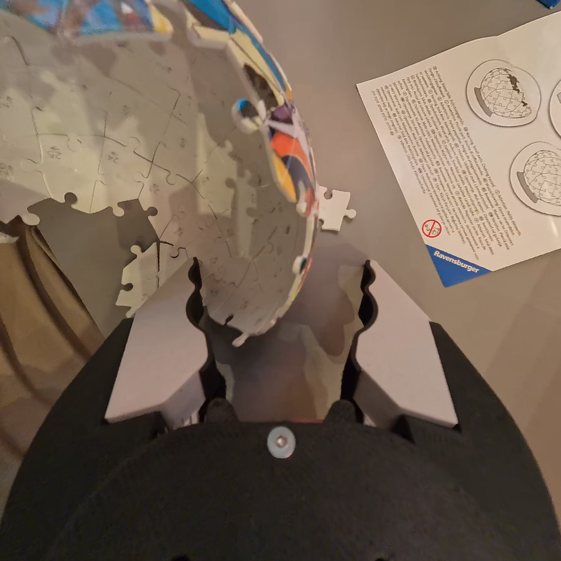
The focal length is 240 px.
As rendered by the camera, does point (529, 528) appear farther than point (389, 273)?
No

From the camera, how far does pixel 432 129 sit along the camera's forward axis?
158 mm

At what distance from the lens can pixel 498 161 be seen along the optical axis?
0.153 metres

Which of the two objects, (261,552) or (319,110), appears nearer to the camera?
(261,552)

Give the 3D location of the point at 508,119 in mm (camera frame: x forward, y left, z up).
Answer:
(156, -151, 106)

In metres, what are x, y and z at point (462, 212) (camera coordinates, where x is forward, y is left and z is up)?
(0.151, -0.117, 0.044)

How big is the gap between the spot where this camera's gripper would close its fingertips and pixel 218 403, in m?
0.105

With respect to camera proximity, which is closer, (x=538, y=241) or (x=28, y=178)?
(x=28, y=178)

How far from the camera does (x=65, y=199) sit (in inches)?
4.98

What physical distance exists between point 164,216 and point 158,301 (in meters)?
0.076

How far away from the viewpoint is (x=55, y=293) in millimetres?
186

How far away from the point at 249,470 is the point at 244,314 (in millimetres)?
63

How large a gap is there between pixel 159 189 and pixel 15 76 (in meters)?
0.063

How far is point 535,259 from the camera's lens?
0.482 feet

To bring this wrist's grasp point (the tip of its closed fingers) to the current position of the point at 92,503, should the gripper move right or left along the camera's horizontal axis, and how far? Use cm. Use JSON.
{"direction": "left", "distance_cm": 3.4}

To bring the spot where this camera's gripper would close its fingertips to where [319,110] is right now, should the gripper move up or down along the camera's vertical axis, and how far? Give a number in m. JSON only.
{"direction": "up", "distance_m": 0.102}

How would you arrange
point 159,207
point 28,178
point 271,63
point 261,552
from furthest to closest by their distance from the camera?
point 159,207, point 28,178, point 271,63, point 261,552

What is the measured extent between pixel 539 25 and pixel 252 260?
0.852 feet

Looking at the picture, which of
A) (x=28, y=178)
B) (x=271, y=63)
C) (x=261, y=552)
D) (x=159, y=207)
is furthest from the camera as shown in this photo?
(x=159, y=207)

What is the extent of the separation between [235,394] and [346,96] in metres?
0.210

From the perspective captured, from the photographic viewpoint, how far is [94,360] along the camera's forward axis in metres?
0.071

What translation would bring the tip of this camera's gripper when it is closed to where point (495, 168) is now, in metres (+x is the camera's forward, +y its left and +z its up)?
(0.001, -0.140, 0.058)

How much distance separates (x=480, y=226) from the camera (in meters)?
0.150

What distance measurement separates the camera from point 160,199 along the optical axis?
0.142 m

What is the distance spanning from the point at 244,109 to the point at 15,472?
281 mm

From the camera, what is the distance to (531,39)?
0.530 ft

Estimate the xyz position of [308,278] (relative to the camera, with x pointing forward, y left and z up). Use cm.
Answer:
(15.0, -1.8, 0.1)
